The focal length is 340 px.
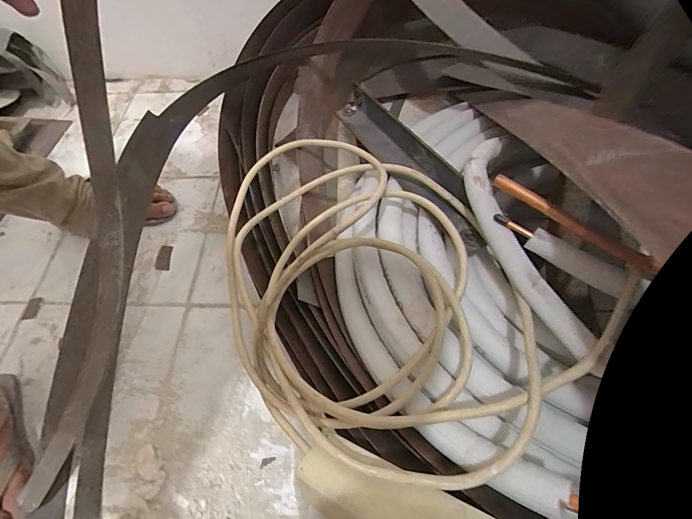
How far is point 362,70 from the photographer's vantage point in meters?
0.842

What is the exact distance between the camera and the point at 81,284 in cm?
54.4

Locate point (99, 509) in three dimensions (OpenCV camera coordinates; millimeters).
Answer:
(-343, 348, 465)

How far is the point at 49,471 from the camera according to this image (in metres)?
0.468

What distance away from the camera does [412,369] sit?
377 mm

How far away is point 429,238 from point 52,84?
1048 mm

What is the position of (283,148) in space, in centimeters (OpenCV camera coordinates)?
(-9.7, -17.3, 52.2)

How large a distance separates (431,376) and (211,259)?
46.8 cm

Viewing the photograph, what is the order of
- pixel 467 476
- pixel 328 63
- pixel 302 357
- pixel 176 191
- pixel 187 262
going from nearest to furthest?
pixel 467 476 < pixel 302 357 < pixel 328 63 < pixel 187 262 < pixel 176 191

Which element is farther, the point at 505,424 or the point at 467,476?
the point at 505,424

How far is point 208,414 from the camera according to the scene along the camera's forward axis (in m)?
0.522

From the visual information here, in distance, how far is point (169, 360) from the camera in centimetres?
56.3

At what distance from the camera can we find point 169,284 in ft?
2.081

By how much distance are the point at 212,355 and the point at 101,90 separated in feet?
1.311

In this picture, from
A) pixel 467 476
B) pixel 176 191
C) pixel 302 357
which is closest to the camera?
pixel 467 476

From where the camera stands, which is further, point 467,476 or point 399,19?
point 399,19

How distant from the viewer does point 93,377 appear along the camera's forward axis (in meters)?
0.488

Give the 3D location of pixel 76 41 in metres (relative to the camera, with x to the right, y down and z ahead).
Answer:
(-0.260, -0.210, 0.323)

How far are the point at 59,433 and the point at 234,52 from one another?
86.1cm

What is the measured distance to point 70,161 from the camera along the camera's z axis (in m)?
0.845

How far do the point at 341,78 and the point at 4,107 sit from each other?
888 millimetres

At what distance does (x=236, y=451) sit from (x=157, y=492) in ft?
0.382

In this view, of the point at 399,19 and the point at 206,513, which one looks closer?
the point at 206,513
